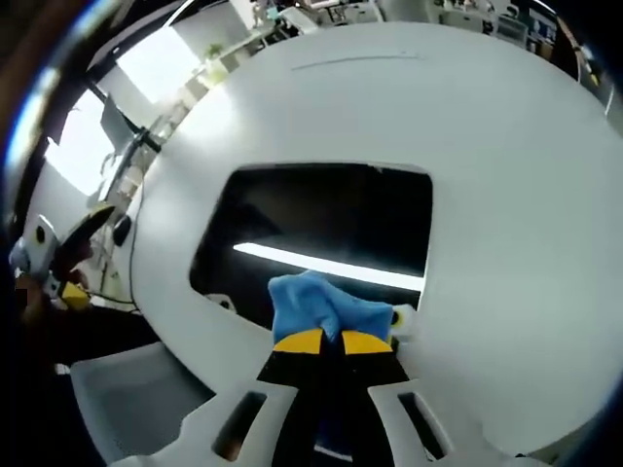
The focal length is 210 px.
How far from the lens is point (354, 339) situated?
0.317 feet

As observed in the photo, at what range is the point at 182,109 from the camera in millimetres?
3210

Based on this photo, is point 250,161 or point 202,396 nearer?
point 202,396

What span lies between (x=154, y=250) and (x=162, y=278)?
0.073 meters

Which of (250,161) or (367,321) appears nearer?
(367,321)

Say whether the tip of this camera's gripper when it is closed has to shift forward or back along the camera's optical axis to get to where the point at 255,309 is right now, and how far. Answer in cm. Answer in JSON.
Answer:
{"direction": "forward", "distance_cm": 3.1}

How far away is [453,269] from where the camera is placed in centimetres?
12.5

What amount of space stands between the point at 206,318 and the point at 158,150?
37.13 inches

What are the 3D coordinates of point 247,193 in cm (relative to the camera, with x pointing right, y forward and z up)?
(-8.1, 21.4, 5.0)

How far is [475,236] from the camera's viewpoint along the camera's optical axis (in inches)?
4.98

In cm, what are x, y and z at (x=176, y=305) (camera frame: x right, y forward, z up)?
(-17.8, 19.8, -8.4)

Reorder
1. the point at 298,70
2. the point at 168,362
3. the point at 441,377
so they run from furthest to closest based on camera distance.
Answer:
1. the point at 298,70
2. the point at 168,362
3. the point at 441,377

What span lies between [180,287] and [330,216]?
0.661 ft

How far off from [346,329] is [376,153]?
160mm

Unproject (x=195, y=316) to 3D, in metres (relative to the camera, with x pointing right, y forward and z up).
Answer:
(-0.138, 0.183, -0.086)

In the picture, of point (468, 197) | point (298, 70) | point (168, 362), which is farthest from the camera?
point (298, 70)

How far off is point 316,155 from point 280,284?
0.477 ft

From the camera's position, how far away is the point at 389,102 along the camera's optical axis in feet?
0.692

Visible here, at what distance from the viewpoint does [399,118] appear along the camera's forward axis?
0.195 meters

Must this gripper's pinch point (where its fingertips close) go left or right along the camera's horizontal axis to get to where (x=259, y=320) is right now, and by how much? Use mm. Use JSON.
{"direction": "left", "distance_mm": 62}

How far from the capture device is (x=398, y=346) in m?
0.114

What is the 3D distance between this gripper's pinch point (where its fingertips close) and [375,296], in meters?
0.031

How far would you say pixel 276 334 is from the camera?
11.9 cm

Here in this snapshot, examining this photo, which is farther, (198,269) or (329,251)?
(198,269)

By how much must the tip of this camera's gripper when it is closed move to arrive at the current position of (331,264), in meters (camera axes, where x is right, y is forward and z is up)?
(-0.003, 0.025, 0.036)

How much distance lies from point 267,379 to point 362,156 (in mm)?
194

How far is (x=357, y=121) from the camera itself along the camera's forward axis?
212mm
